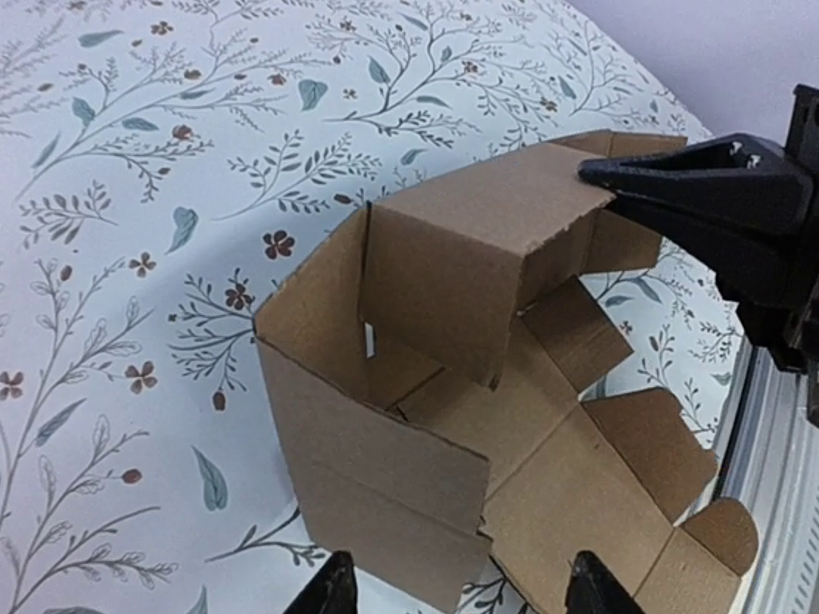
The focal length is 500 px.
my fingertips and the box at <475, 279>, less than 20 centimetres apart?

yes

